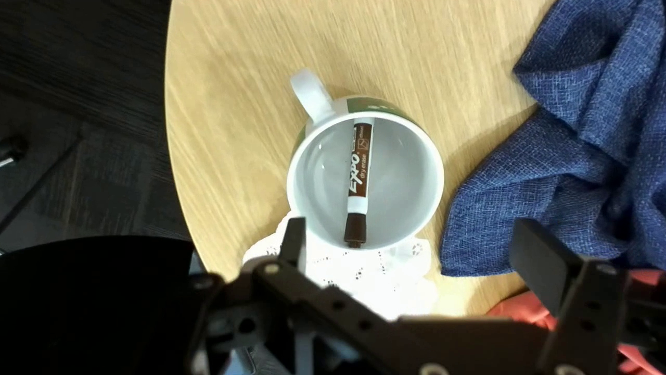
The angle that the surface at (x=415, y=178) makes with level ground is 77°.
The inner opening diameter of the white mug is 111 millimeters.
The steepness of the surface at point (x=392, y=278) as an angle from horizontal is 10°.
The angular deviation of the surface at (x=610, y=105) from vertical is 80°.
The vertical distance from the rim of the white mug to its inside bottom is 78 millimeters.
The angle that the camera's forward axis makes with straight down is 26°.
